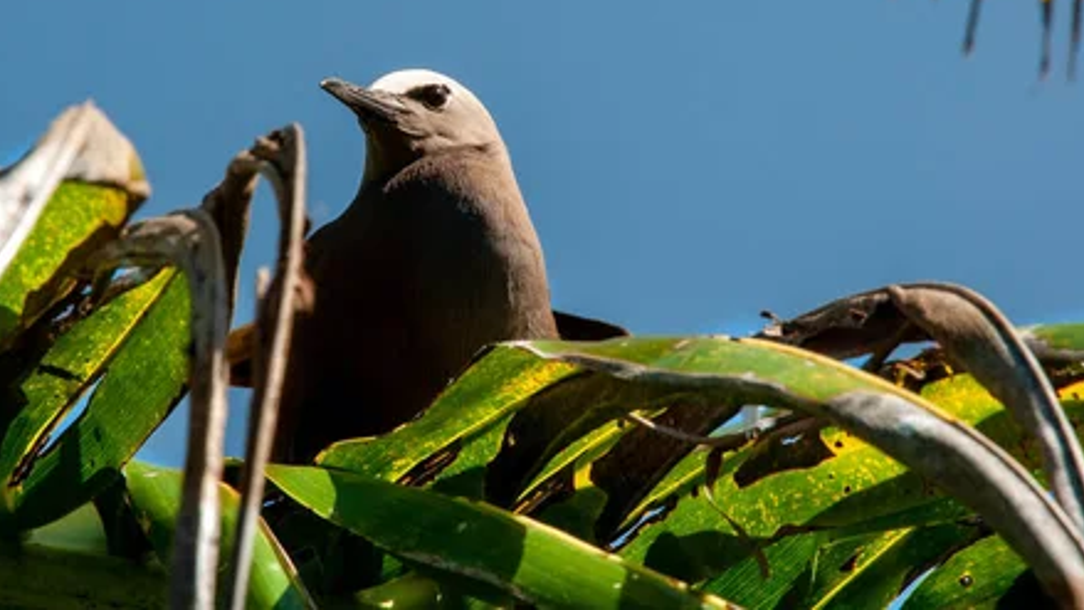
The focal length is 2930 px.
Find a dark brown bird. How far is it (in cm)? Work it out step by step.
Position in the image: (411, 265)
Endpoints: (312, 458), (470, 92)
Size in the image = sqrt((470 - 312)^2 + (458 - 92)^2) = 399 px
Real size ≈ 14.5 cm
Depth = focal length * real size / size in the image = 2930 * 14.5 / 399 = 106.5 cm
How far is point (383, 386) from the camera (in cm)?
104.1
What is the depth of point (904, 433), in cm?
62.4
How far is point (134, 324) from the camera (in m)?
0.755
